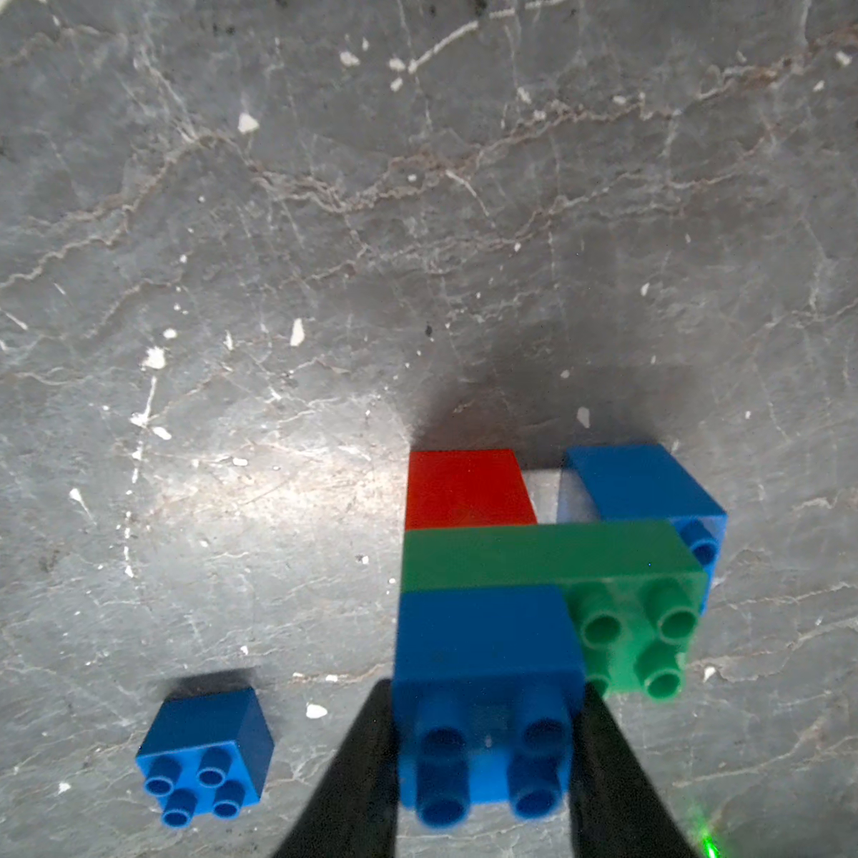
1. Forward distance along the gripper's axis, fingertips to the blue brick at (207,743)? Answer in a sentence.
The approach depth from the fingertips to the blue brick at (207,743) is about 0.034m.
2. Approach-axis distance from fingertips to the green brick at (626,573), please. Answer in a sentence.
Along the gripper's pointing direction, the green brick at (626,573) lies ahead of the fingertips by 0.014m.
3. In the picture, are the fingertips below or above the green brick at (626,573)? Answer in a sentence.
In the picture, the fingertips are below the green brick at (626,573).
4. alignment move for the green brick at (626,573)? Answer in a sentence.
The sideways and vertical offset from the gripper's axis to the green brick at (626,573) is 0.027m right and 0.019m up.
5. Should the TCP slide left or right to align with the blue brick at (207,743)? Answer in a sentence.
For alignment with the blue brick at (207,743), the direction of travel is left.
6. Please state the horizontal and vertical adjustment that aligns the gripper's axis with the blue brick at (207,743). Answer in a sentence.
Aligning the claw with the blue brick at (207,743) in the gripper's frame takes 0.093m left and 0.067m down.
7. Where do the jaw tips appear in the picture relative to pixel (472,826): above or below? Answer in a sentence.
The jaw tips appear above pixel (472,826) in the picture.
